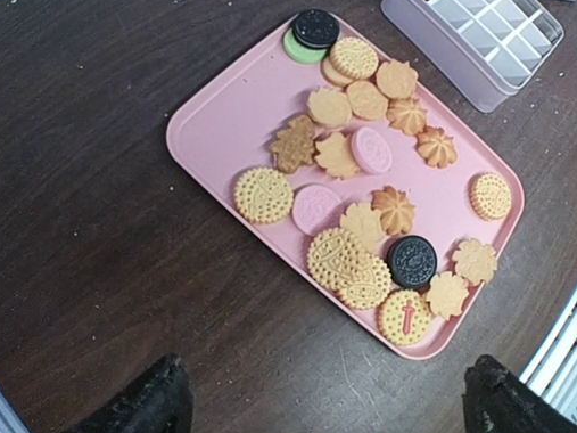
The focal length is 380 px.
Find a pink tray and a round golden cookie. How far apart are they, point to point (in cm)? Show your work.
Pink tray: at (221, 132), depth ≈ 32.2 cm
Round golden cookie: at (264, 193), depth ≈ 30.5 cm
Difference in the image plane ≈ 6.6 cm
Depth difference = 32.2 - 30.5 = 1.7 cm
Total distance = √(difference in the image plane² + depth difference²) = √(6.6² + 1.7²) = 6.8 cm
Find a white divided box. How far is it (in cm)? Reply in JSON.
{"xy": [481, 27], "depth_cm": 37.0}
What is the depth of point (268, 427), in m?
0.261
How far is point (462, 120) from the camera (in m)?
0.390
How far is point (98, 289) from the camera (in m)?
0.263
